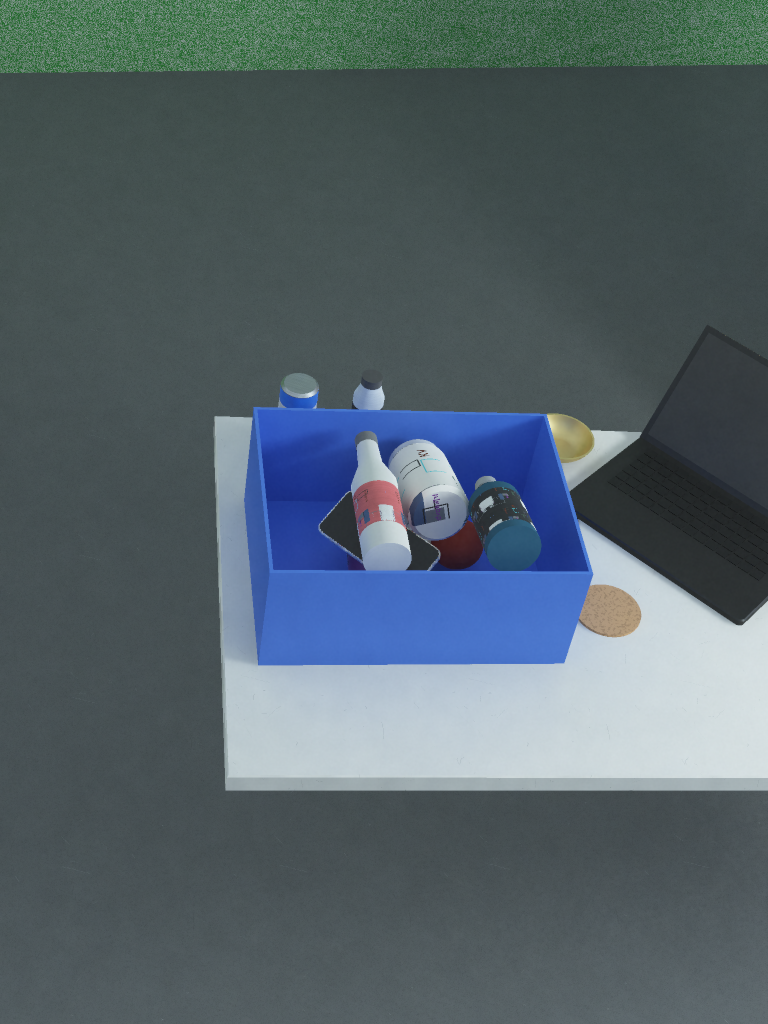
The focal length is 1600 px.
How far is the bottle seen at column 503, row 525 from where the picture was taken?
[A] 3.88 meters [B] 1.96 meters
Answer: B
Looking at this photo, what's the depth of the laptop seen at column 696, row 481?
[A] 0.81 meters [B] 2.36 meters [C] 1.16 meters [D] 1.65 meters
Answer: B
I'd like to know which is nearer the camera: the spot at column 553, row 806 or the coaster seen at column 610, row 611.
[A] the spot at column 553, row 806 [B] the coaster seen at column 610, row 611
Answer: B
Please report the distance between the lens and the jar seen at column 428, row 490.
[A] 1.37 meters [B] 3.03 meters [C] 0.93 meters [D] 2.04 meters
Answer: D
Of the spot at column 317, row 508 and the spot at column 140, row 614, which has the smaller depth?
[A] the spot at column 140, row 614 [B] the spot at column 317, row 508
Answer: B
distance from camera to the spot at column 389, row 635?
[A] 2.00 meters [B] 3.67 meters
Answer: A
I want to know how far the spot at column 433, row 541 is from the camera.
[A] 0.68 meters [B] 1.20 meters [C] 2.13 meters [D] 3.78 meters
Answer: C
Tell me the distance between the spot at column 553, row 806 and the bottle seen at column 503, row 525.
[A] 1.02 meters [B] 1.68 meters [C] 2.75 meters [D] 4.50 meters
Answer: A
